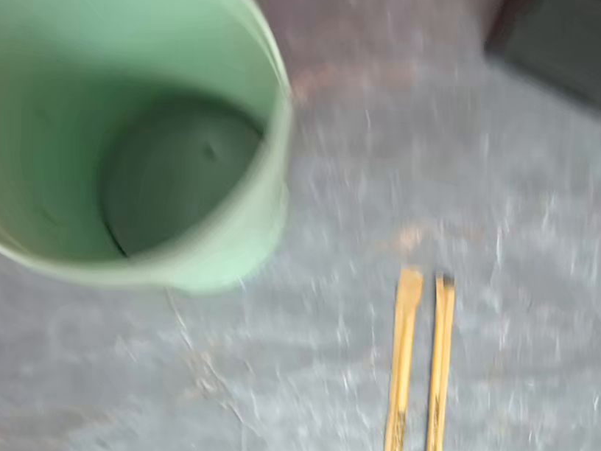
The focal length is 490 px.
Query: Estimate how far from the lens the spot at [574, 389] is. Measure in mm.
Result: ~303 mm.
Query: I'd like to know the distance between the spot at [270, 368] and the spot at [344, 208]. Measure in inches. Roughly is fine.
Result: ~4 in.
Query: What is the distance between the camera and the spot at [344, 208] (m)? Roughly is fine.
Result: ~0.31 m.
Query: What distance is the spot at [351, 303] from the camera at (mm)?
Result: ~308 mm.
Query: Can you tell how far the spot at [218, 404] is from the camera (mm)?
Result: ~299 mm.
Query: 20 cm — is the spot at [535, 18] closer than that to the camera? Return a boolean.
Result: False
